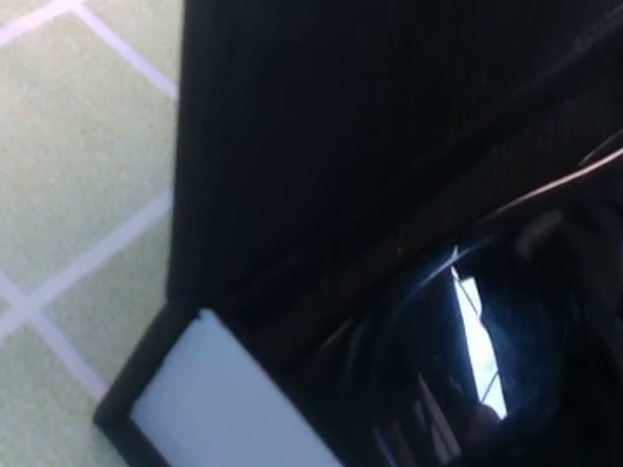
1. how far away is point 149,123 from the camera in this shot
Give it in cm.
17
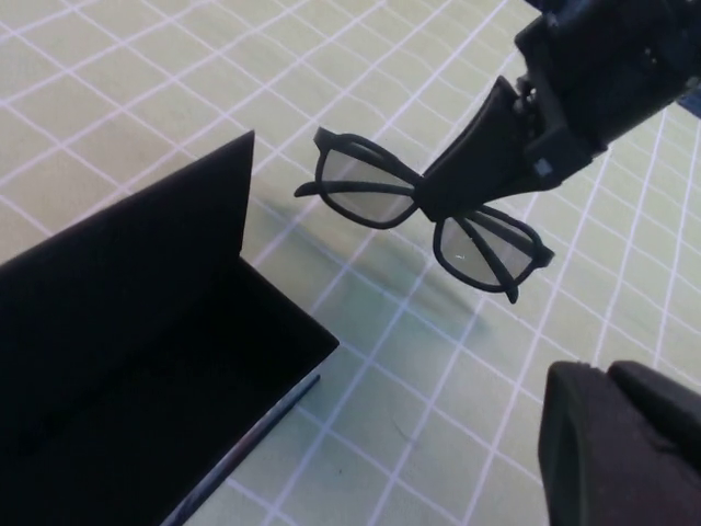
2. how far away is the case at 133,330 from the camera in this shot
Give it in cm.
27
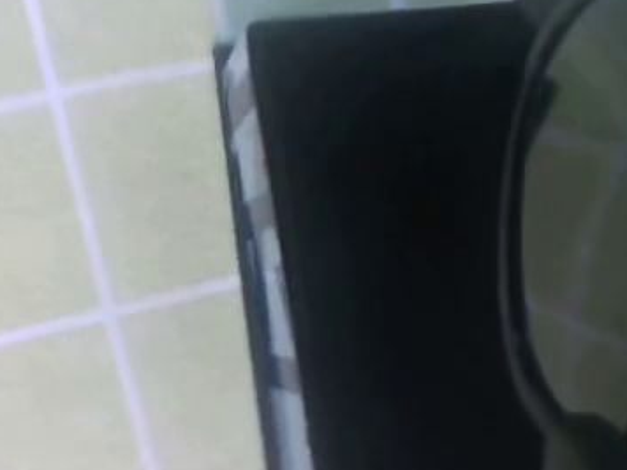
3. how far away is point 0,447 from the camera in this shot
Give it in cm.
23
